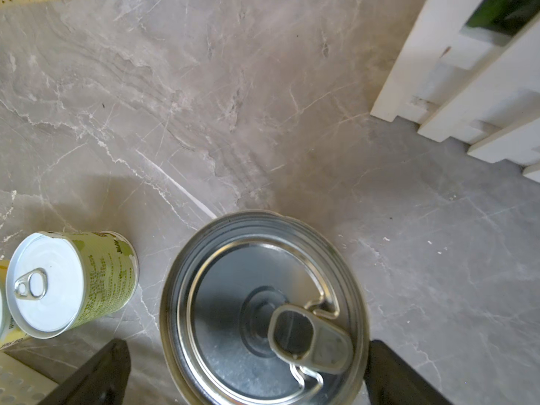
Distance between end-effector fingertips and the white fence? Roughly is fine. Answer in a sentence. The fingertips are 17 cm from the white fence.
